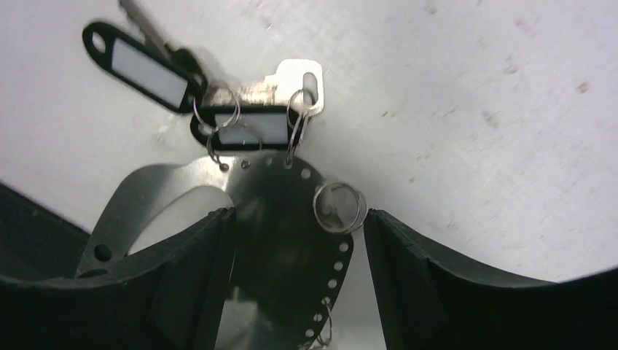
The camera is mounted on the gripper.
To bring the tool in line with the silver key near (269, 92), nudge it left.
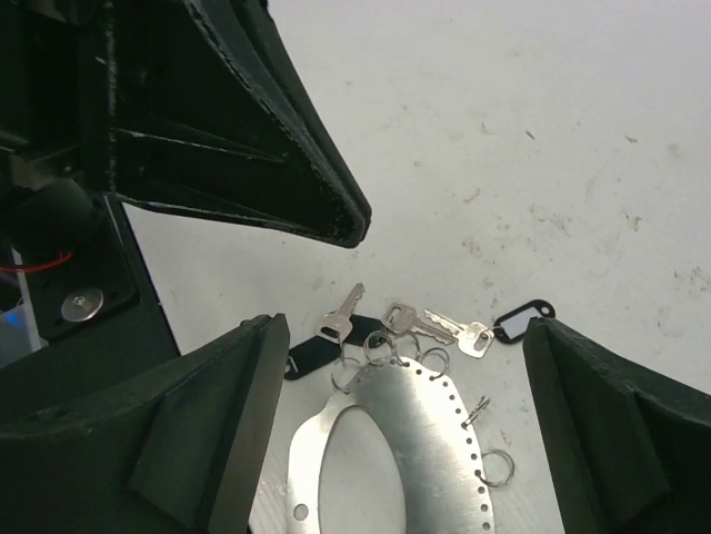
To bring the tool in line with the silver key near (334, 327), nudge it left.
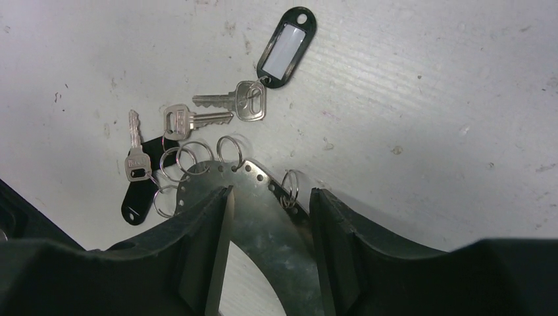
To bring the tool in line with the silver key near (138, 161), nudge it left.
